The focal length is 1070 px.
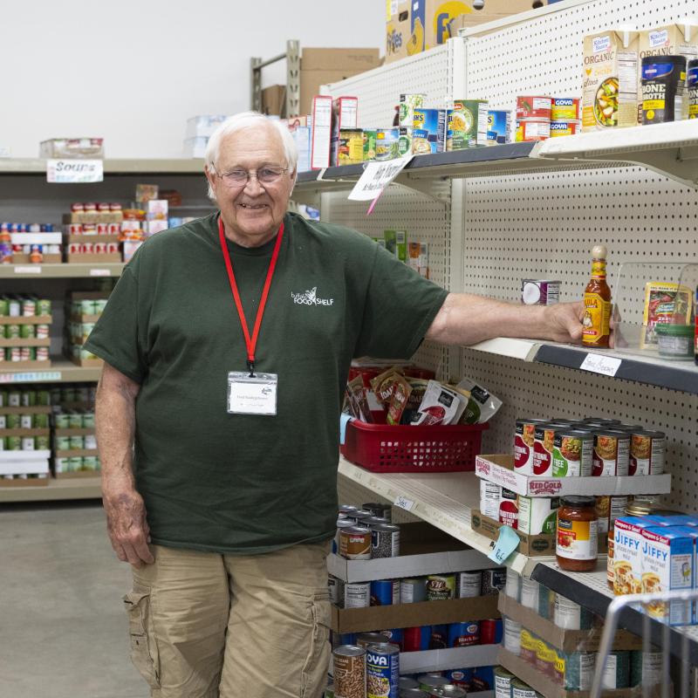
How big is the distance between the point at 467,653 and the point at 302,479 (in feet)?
3.21

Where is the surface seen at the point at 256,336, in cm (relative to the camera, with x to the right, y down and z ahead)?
(-23, -3, 262)

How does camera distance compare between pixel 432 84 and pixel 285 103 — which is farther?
pixel 285 103

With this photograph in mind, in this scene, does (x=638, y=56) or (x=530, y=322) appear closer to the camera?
(x=638, y=56)

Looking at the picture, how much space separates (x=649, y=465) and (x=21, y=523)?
14.8ft

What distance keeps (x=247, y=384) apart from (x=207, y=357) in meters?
0.12

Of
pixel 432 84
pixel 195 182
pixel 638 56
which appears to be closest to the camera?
pixel 638 56

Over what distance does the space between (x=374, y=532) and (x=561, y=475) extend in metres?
0.91

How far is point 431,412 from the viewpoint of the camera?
11.4 ft

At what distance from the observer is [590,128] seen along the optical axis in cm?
232

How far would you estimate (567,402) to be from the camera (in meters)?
3.22

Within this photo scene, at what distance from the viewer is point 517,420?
266 centimetres

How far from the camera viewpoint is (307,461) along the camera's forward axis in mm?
2684

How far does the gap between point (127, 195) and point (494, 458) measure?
5.09 meters

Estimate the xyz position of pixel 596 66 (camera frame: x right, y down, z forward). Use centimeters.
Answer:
(53, -61, 229)

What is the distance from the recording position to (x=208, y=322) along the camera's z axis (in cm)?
262

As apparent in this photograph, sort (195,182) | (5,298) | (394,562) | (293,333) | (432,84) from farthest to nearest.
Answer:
1. (195,182)
2. (5,298)
3. (432,84)
4. (394,562)
5. (293,333)

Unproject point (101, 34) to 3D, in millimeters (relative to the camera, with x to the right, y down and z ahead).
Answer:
(-1654, -2104, 7145)

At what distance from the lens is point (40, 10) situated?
704 cm

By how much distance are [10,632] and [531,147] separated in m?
3.19

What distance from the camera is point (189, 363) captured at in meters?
2.63

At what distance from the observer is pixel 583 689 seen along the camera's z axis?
8.46 feet

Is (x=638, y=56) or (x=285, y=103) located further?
(x=285, y=103)
